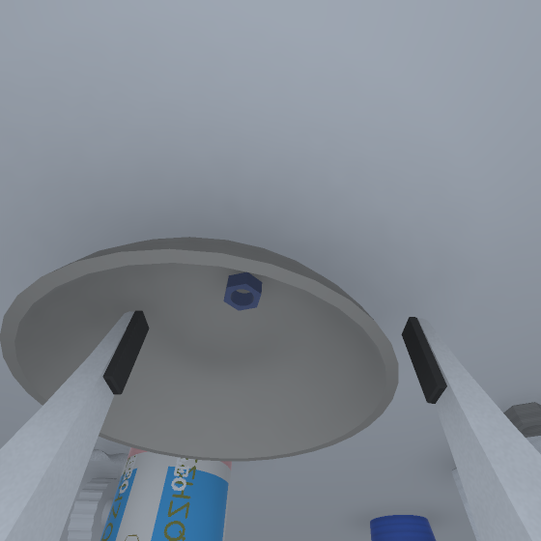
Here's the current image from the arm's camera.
**Question:** Camera-wise, the nut at column 242, row 298 or the bowl at column 209, row 350, which is closer? Return JSON.
**Answer:** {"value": "nut"}

**Question:** Find the depth of the point at column 484, row 92. Measure in mm. Return JSON.
**Answer:** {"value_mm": 61}

**Question:** Seen from the camera, which is farther off, the point at column 333, row 316 or the point at column 130, row 478? Return JSON.
**Answer:** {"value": "point at column 130, row 478"}

**Question:** How far apart are the bowl at column 209, row 350 and the point at column 484, row 92 in real space, point to point, in mm? Return JSON.
**Answer:** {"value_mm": 104}

**Question:** I want the one farther from the camera, the point at column 527, row 101 or the point at column 325, row 533. Return JSON.
**Answer:** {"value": "point at column 325, row 533"}

**Question:** I'd like the distance from the camera to the point at column 306, row 130. Measure in mm. Return JSON.
**Answer:** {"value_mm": 66}

**Question:** The point at column 424, row 104 — depth, in mm? Return JSON.
**Answer:** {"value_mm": 63}

**Question:** How long would a straight line from the point at column 527, row 101 to the nut at column 242, row 298 be, in mm? Return JSON.
**Answer:** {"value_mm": 78}

